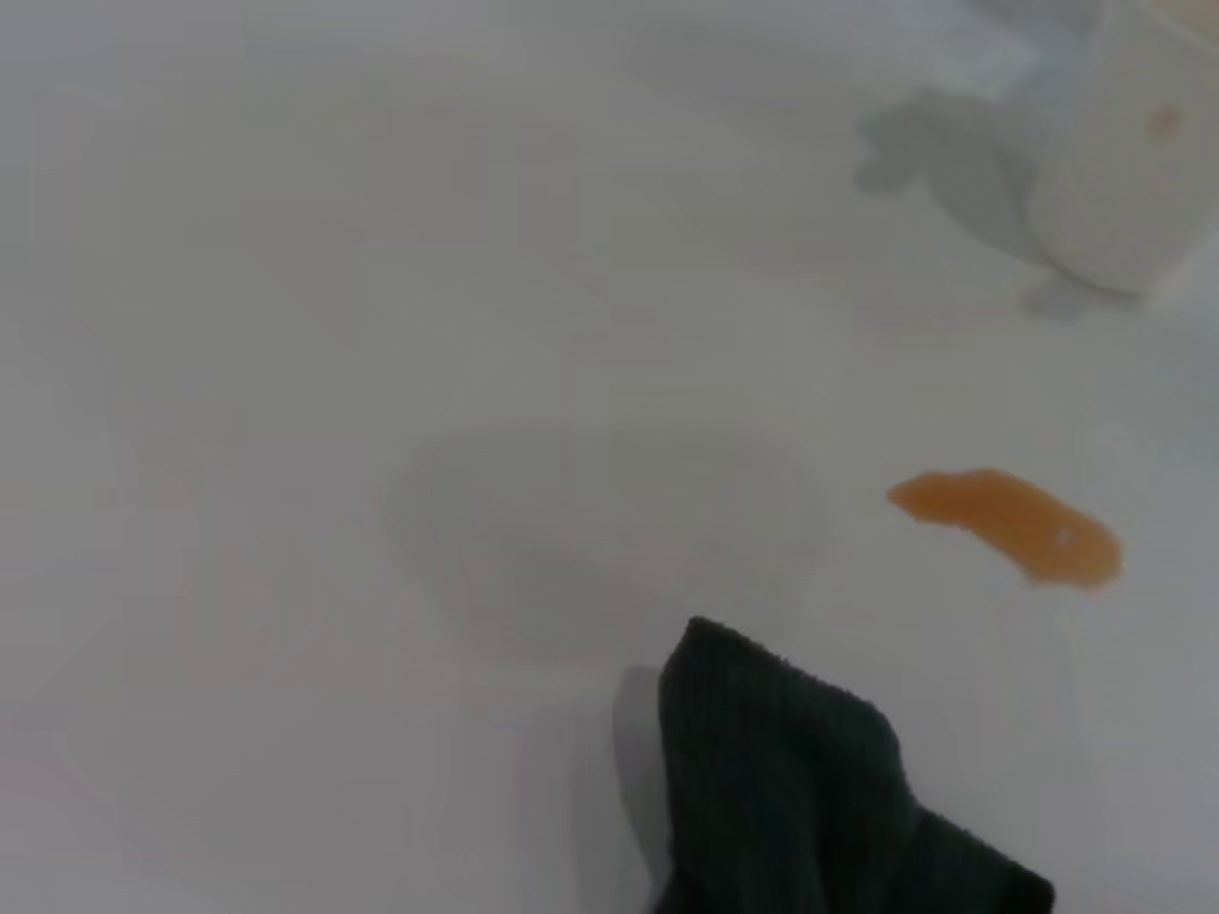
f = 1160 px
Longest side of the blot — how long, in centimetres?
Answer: approximately 5.2 centimetres
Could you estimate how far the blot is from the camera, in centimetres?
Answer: approximately 29.1 centimetres
